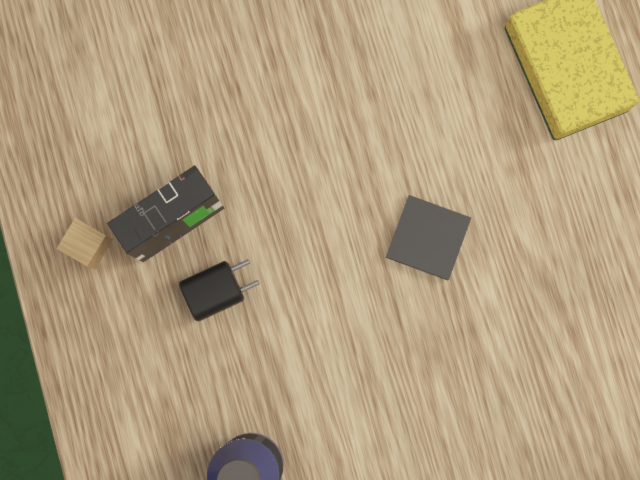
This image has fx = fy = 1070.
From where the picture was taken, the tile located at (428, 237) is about 35.1 in away.
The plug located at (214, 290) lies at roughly 34.4 in from the camera.
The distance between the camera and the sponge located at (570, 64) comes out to 34.7 in.
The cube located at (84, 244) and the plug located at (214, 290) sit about 4.4 in from each other.
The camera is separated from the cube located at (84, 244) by 34.4 in.
